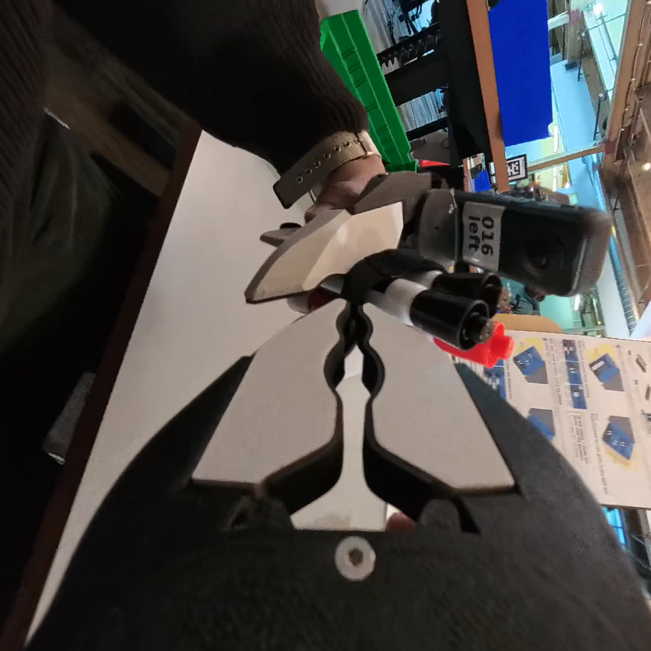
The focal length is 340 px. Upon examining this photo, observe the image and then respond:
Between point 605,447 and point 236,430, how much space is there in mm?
676

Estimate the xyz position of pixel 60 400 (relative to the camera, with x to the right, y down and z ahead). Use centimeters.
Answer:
(-24.5, 7.1, 34.3)

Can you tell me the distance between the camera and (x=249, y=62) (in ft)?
0.71

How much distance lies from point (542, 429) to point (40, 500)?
0.64 m

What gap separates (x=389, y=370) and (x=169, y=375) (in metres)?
0.26

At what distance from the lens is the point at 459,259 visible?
224mm

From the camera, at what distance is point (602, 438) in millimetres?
520

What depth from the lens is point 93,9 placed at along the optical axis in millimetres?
213

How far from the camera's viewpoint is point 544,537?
0.05m

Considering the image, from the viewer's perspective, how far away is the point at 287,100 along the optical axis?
228mm

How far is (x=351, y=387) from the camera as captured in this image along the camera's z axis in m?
0.57

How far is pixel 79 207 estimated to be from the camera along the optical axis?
1.052ft

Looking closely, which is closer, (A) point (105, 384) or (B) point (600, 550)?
(B) point (600, 550)

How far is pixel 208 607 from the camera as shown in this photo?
47 millimetres

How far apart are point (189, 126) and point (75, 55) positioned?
89.9 cm

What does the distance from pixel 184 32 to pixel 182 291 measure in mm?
190

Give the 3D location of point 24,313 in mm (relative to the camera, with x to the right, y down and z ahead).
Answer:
(-239, -9, 297)

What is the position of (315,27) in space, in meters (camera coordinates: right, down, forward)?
(-0.004, -0.194, 0.221)

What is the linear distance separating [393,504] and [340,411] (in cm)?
2.4

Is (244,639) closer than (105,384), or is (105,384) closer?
(244,639)
